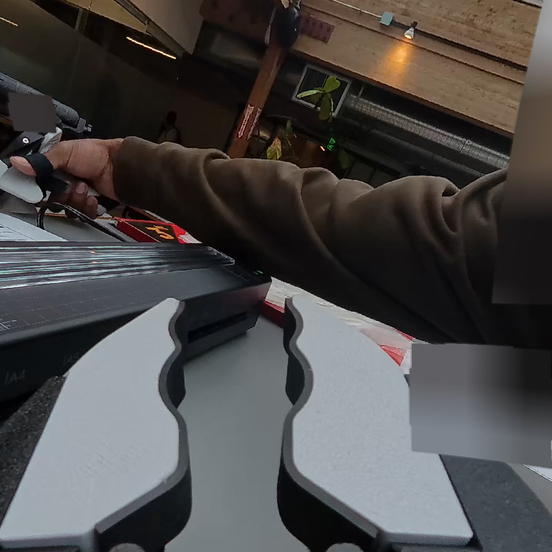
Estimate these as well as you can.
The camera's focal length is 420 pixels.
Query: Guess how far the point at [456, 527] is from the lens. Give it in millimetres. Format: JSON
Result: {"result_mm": 61}
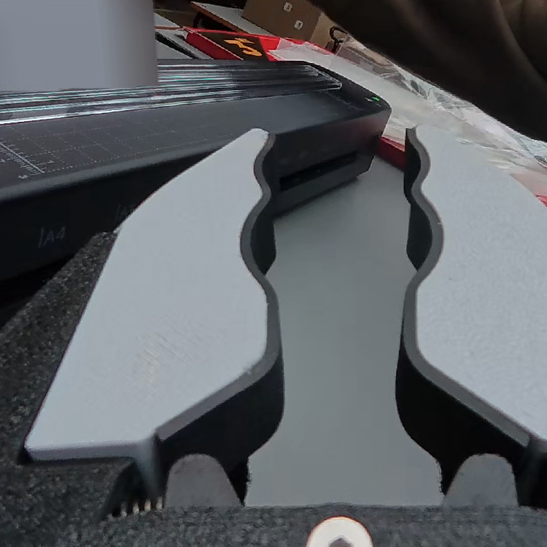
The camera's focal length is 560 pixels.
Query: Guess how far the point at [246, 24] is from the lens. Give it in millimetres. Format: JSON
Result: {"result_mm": 3553}
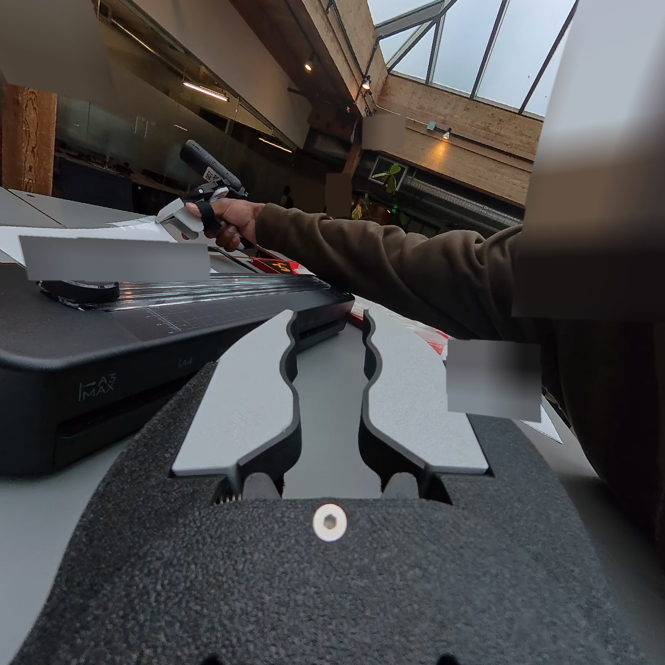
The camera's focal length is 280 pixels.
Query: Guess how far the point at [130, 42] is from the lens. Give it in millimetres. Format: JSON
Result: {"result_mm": 3031}
